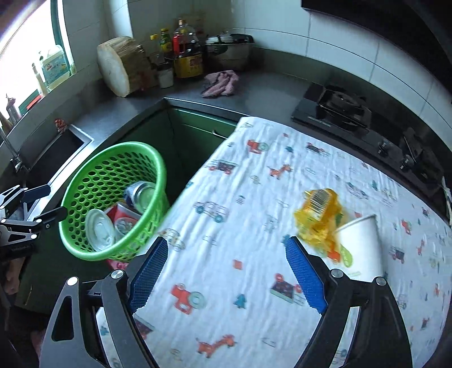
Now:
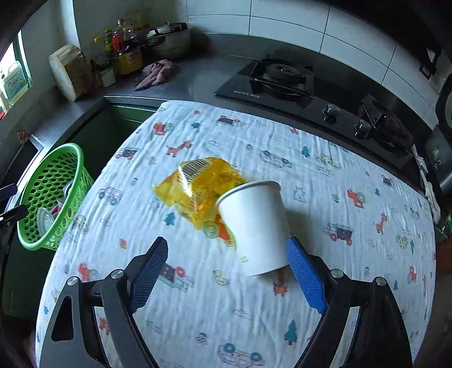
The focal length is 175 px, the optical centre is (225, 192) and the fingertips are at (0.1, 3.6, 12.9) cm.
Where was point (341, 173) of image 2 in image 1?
[397, 205]
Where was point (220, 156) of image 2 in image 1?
[317, 184]
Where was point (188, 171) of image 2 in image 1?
[318, 200]
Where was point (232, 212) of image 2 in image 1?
[353, 238]
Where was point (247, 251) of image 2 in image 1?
[360, 268]
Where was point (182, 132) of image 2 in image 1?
[278, 154]
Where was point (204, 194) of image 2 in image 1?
[327, 221]
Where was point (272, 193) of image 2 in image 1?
[375, 224]
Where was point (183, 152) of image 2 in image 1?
[286, 176]
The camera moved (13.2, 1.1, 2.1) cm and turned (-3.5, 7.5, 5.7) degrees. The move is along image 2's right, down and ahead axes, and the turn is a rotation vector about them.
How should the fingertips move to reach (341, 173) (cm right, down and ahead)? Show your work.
Same point in image 1: (397, 205)
Lens distortion: too large to triangulate
Depth ≈ 26.4 cm
Right of the camera ≈ 21.0 cm
Down from the camera ≈ -3.4 cm
Offset = (right, down, depth) − fingertips = (21.0, -3.4, 26.4) − (0.1, 3.6, 12.9) = (20.9, -7.0, 13.5) cm
Would the fingertips close on that exact spot? no
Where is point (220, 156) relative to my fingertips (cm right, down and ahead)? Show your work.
Same point in image 1: (317, 184)
Lens distortion: too large to triangulate
Depth ≈ 27.5 cm
Right of the camera = (x − centre x) × depth / focal length = (220 − 225) × 27.5 / 175 = -0.8 cm
Down from the camera = (y − centre y) × depth / focal length = (156 − 192) × 27.5 / 175 = -5.7 cm
Offset = (right, down, depth) − fingertips = (-0.8, -5.7, 27.5) − (0.1, 3.6, 12.9) = (-0.9, -9.3, 14.6) cm
Would the fingertips close on that exact spot? no
